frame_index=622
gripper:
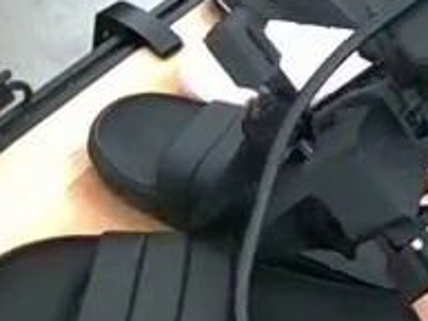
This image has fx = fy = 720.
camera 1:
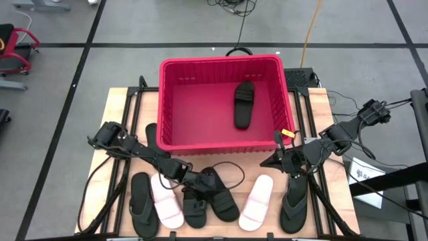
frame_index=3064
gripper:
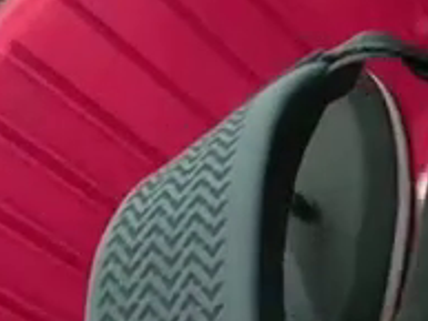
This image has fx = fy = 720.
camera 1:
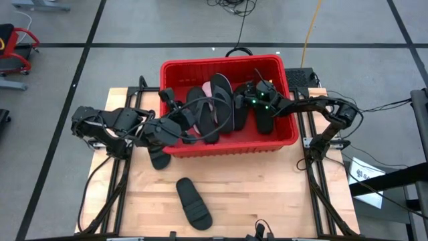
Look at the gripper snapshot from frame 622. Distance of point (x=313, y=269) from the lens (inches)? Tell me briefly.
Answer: About 17.4 inches from the camera.
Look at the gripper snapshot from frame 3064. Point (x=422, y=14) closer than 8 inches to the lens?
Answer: no
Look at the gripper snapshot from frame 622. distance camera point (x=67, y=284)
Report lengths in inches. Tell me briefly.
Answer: Close to 15.7 inches.
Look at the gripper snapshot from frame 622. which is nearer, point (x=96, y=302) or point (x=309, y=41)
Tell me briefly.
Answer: point (x=96, y=302)
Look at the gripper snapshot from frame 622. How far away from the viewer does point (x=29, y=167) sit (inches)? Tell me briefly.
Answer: Looks like 19.1 inches.
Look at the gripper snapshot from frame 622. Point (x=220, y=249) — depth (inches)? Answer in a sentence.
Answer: The camera is 16.1 inches from point (x=220, y=249).
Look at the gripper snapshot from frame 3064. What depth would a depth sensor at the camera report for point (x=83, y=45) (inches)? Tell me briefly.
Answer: About 14.4 inches from the camera.
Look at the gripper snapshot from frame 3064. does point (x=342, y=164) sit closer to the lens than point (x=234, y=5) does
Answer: yes
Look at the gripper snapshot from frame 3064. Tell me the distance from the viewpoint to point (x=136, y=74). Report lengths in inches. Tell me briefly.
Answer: Roughly 14.7 inches.
